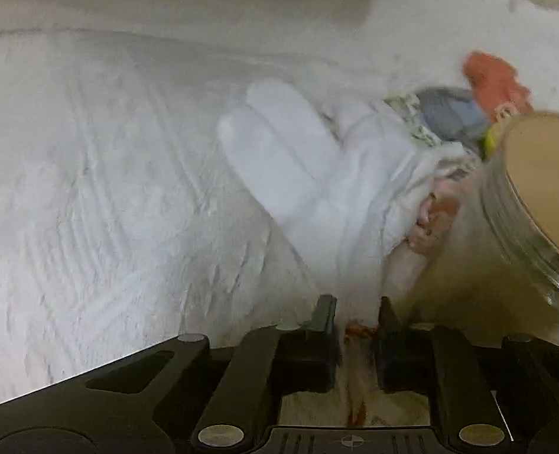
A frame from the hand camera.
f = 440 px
For the log: distance between the surface at column 280, row 255 and the white glove at column 307, row 171? (Unit: mm) Use a full sentence.
From the surface at column 280, row 255 to the white glove at column 307, row 171 it is 39 millimetres.
Between the surface at column 83, row 418 and the white glove at column 307, row 171, what's closest to the camera? Use a full sentence.
Depth-wise, of the surface at column 83, row 418 and the white glove at column 307, row 171, the nearer is the surface at column 83, row 418.
Report the point-to-point distance between the surface at column 289, row 12 and the surface at column 366, row 60. (Unit: mm) Use a full sentence.
As the crow flies, the surface at column 289, row 12 to the surface at column 366, row 60 is 58 millimetres.
So how far away from us is the surface at column 387, row 349 in this picture? (Unit: mm) Use a full sentence.
Along the camera's viewing axis, the surface at column 387, row 349 is 101 millimetres out.
Estimate the distance from the camera to the surface at column 547, row 310. (Unit: mm) Use a full sentence.
The camera sees the surface at column 547, row 310 at a depth of 93 millimetres.
With the surface at column 280, row 255 as zero, what's the depth of the surface at column 400, row 110? (Unit: mm) Use a full sentence.
The depth gap between the surface at column 280, row 255 and the farther surface at column 400, row 110 is 71 millimetres.
